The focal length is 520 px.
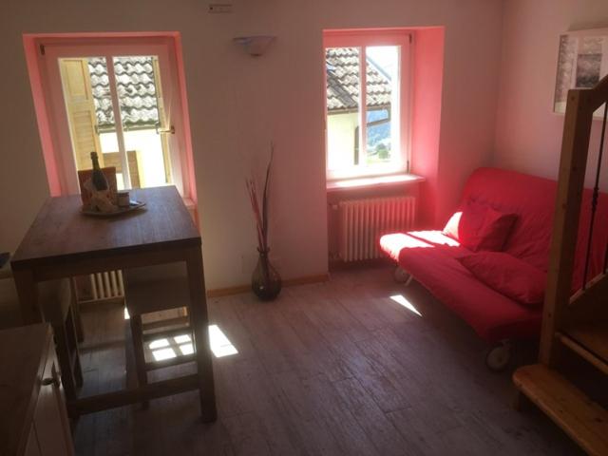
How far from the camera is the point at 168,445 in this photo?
2.36 metres

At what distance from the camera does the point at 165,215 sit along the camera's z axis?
2562 mm

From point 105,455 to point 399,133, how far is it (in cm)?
318

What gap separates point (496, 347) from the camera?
2.79m

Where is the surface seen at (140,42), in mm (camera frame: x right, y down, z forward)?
(-1119, -1268, 3562)

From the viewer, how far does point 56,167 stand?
361cm

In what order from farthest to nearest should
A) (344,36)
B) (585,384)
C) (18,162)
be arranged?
(344,36)
(18,162)
(585,384)

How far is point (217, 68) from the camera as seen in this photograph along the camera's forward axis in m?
3.47

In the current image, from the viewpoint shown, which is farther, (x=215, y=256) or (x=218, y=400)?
(x=215, y=256)

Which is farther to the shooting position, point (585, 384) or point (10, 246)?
point (10, 246)

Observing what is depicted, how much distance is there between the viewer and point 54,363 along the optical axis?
1637 millimetres

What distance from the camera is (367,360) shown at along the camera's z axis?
9.80 feet

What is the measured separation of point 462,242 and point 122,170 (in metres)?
2.50

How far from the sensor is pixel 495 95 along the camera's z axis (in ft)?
13.5

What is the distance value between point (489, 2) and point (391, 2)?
792 millimetres

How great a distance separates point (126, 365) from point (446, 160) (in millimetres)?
2763

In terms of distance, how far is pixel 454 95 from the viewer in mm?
3994

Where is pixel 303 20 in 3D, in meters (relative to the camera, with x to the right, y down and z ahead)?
(0.00, -1.42, 3.56)

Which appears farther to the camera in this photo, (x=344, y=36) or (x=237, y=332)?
(x=344, y=36)

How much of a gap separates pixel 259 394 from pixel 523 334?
140 cm

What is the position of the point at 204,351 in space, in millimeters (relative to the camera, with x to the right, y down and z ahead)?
(-454, 563, 2387)

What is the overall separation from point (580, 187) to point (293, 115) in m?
2.01

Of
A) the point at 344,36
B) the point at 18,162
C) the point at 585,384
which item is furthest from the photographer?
the point at 344,36
